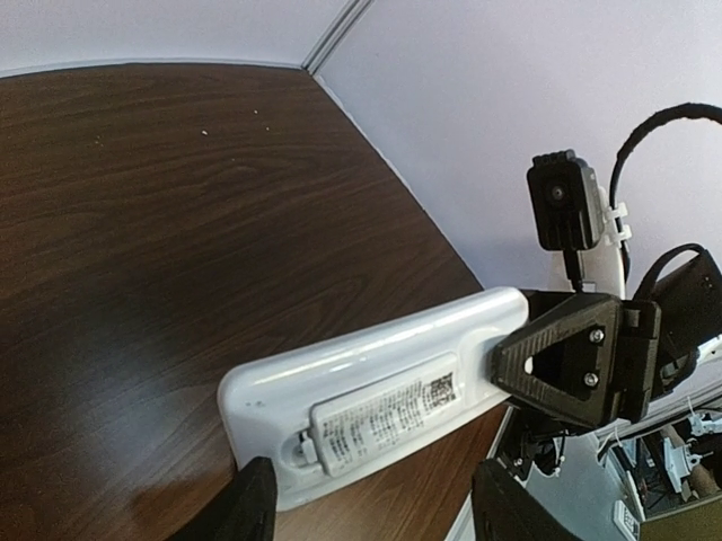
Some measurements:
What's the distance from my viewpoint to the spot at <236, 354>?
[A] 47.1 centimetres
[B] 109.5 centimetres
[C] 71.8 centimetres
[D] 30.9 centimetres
D
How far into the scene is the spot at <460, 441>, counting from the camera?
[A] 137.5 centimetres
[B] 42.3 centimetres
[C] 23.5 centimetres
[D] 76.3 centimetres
B
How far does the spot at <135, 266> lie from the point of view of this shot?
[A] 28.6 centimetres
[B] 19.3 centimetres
A
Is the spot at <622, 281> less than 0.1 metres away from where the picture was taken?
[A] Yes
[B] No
B
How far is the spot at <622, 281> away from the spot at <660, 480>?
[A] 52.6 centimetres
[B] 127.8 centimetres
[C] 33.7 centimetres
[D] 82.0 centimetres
B
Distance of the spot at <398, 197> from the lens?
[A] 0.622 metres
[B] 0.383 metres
A
